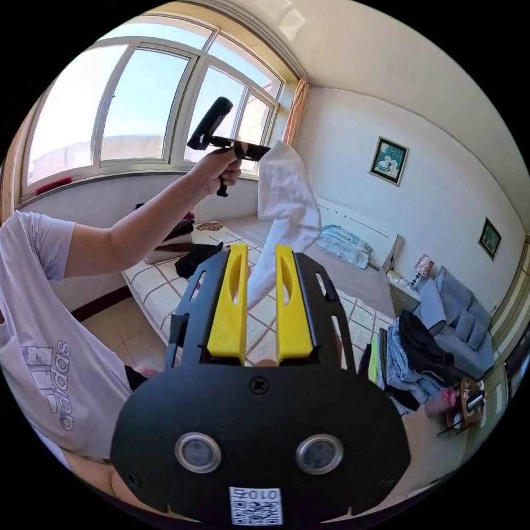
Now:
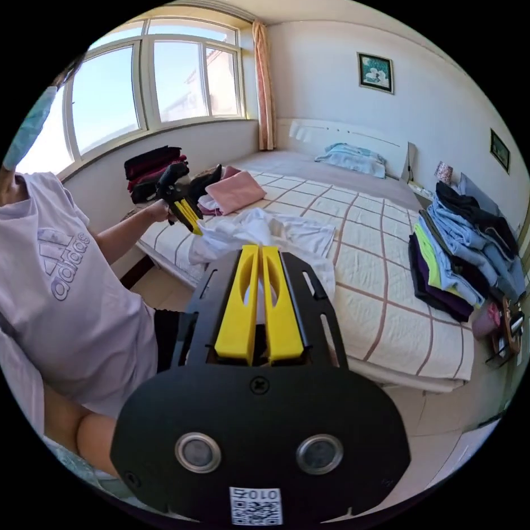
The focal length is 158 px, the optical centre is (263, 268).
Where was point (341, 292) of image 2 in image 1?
hidden
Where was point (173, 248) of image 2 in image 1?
[161, 313]
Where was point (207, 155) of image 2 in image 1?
[213, 208]
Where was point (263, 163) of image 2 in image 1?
[260, 232]
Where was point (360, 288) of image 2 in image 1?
hidden
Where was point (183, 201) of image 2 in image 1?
moved
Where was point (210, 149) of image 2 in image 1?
[217, 203]
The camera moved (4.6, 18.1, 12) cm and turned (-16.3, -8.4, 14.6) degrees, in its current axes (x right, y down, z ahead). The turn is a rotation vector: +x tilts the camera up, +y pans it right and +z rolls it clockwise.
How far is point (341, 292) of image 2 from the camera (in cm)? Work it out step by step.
Match in image 1: hidden, so can't triangulate
Depth ≈ 36.8 cm
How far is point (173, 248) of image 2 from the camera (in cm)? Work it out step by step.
Match in image 1: (161, 313)
Lens distortion: too large to triangulate
Depth ≈ 54.5 cm
